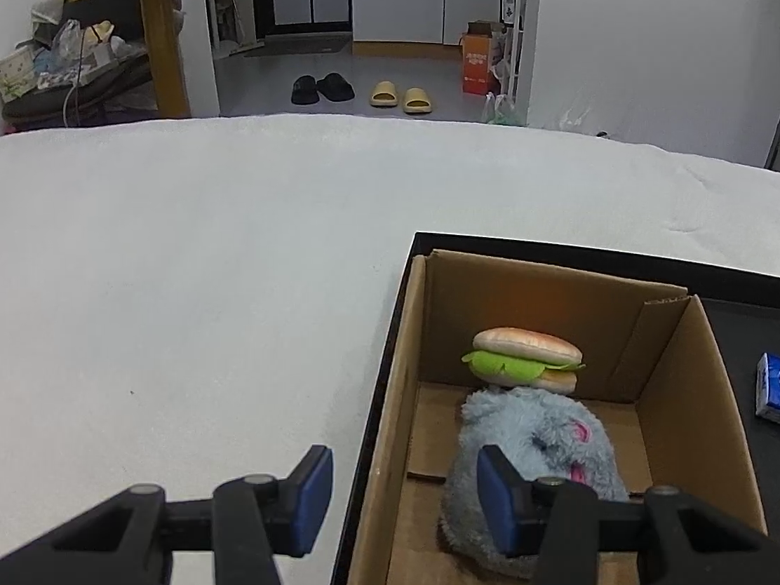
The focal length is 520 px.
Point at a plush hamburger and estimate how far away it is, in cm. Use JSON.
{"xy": [508, 357], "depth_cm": 25.7}
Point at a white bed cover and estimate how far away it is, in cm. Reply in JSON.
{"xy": [80, 316], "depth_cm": 38.2}
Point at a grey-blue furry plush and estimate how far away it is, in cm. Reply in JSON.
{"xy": [547, 433], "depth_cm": 22.0}
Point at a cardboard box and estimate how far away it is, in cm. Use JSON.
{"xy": [652, 376], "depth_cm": 28.8}
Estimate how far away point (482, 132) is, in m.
0.652
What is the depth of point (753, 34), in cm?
117.6
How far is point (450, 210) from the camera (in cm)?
49.9
